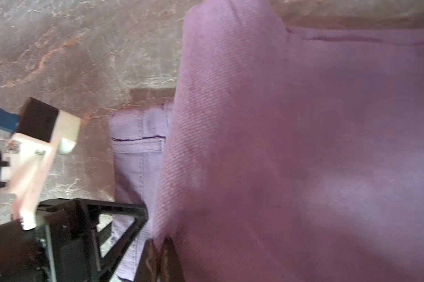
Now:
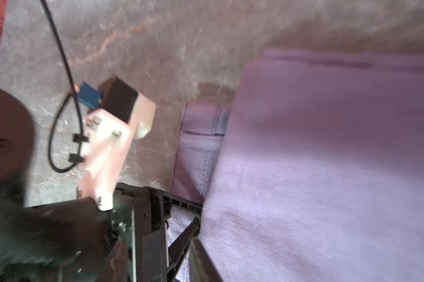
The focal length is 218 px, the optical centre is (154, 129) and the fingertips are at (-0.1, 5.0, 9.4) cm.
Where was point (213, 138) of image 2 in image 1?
[142, 142]
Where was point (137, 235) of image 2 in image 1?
[54, 247]
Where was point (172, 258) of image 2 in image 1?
[106, 261]
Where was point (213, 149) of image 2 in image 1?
[145, 151]
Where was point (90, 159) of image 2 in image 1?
[13, 182]
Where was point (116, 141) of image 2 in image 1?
[41, 160]
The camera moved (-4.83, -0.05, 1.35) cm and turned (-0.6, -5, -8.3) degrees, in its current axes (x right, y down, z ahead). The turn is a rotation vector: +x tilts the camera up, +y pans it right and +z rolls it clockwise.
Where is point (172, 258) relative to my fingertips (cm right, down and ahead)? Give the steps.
Match in image 1: (106, 261)
Lens distortion: small
With the camera's turn undone = (106, 261) rotated by (0.6, 5, 8.3) degrees = (108, 249)
Disparity in x = 108 - 172 = -64 px
Pixels from centre = 108 - 154 = -46 px
Depth = (focal length × move right - pixels from centre × move ahead) / disparity = (218 × (-4.83) - (-46) × 1.35) / (-64) = (-1052.94 - (-62.1)) / (-64) = -990.84 / (-64) = 15.5 cm
Right of the camera ≈ 1.3 cm
Down from the camera ≈ 8.7 cm
From the fingertips = (right, down, depth) - fingertips = (1.3, 8.7, 15.5) - (-0.1, 5.0, 9.4) = (1.4, 3.7, 6.1) cm
Between the fingers? no
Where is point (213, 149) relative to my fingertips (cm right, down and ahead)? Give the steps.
Match in image 1: (145, 151)
Lens distortion: small
With the camera's turn undone = (145, 151) rotated by (0.6, 5, 8.3) degrees = (161, 149)
Disparity in x = 161 - 213 = -52 px
Pixels from centre = 161 - 154 = 7 px
Depth = (focal length × move right - pixels from centre × move ahead) / disparity = (218 × (-4.83) - 7 × 1.35) / (-52) = (-1052.94 - 9.45) / (-52) = -1062.39 / (-52) = 20.4 cm
Right of the camera ≈ 5.5 cm
Down from the camera ≈ 1.7 cm
From the fingertips = (right, down, depth) - fingertips = (5.5, 1.7, 20.4) - (-0.1, 5.0, 9.4) = (5.6, -3.3, 11.0) cm
Between the fingers? no
